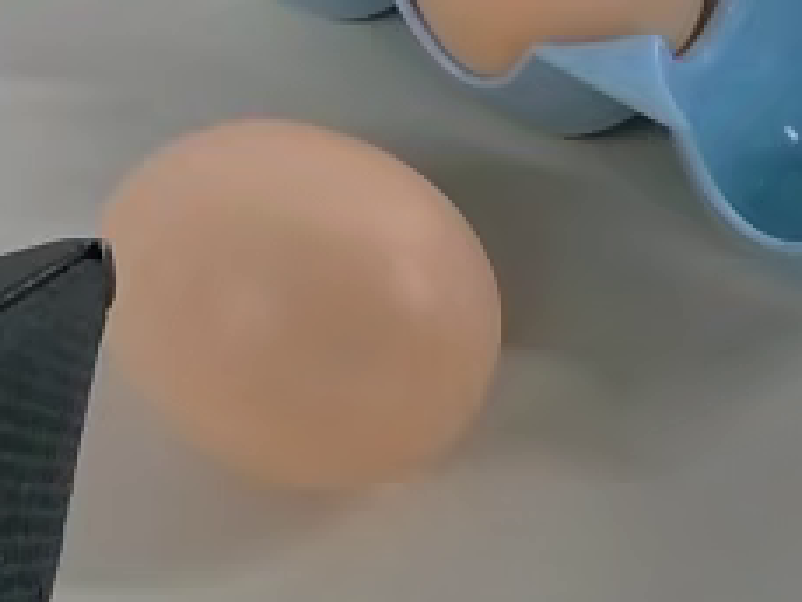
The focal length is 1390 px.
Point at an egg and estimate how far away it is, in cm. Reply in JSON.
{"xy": [306, 323], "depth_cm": 13.5}
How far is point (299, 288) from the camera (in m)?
0.136
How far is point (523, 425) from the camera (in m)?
0.159
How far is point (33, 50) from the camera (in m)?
0.213
